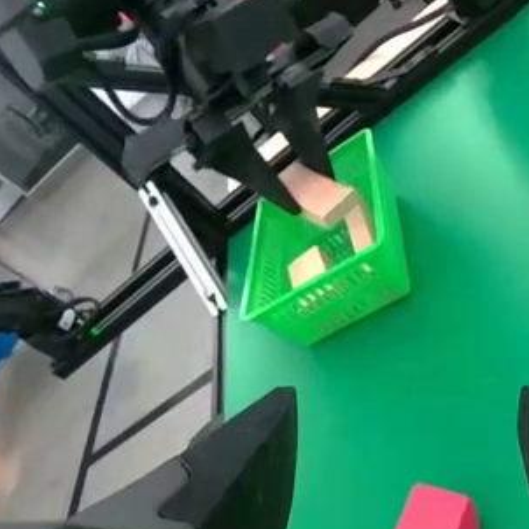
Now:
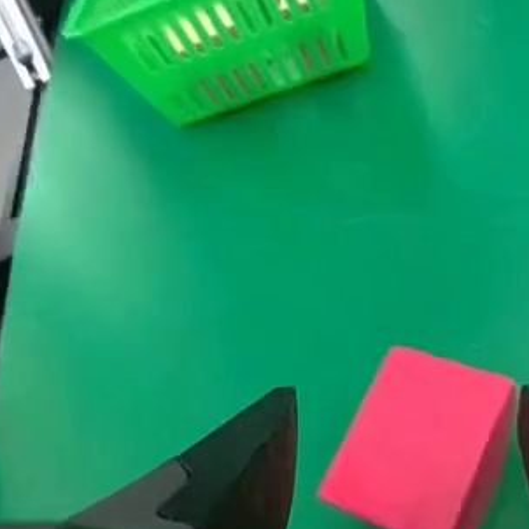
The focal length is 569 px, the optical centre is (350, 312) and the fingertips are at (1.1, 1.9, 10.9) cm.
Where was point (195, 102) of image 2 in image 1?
[315, 333]
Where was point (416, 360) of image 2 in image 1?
[427, 490]
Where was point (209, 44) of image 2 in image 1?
[324, 301]
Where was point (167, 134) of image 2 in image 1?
[302, 348]
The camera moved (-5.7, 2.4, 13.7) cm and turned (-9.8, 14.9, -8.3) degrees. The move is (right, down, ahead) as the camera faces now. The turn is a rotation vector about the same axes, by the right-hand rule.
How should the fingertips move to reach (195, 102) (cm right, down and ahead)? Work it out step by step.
Same point in image 1: (315, 333)
Lens distortion: small
Corrected for the turn = (315, 333) rotated by (9.8, -14.9, 8.3) degrees = (164, 217)
Shift in y = 217 - 102 = 115 px
Pixels from centre = 217 - 312 = -95 px
Depth = (focal length × move down - pixels from centre × move ahead) / shift = (569 × 2.4 - (-95) × 13.7) / 115 = (1365.6 - (-1301.5)) / 115 = 2667.1 / 115 = 23.2 cm
Right of the camera = (x - centre x) × depth / focal length = (195 - 350) × 23.2 / 569 = -6.3 cm
Down from the camera = (y - centre y) × depth / focal length = (102 - 312) × 23.2 / 569 = -8.6 cm
From the fingertips = (right, down, depth) - fingertips = (-6.3, -8.6, 23.2) - (1.1, 1.9, 10.9) = (-7.4, -10.5, 12.3) cm
Between the fingers? no
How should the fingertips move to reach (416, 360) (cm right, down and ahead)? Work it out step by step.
Same point in image 1: (427, 490)
Lens distortion: small
Corrected for the turn = (427, 490) rotated by (9.8, -14.9, 8.3) degrees = (259, 386)
Shift in x = 259 - 416 = -157 px
Pixels from centre = 259 - 350 = -91 px
Depth = (focal length × move right - pixels from centre × move ahead) / shift = (569 × (-5.7) - (-91) × 13.7) / (-157) = (-3243.3 - (-1246.7)) / (-157) = -1996.6 / (-157) = 12.7 cm
Right of the camera = (x - centre x) × depth / focal length = (416 - 350) × 12.7 / 569 = 1.5 cm
Down from the camera = (y - centre y) × depth / focal length = (360 - 312) × 12.7 / 569 = 1.1 cm
From the fingertips = (right, down, depth) - fingertips = (1.5, 1.1, 12.7) - (1.1, 1.9, 10.9) = (0.4, -0.8, 1.8) cm
Between the fingers? no
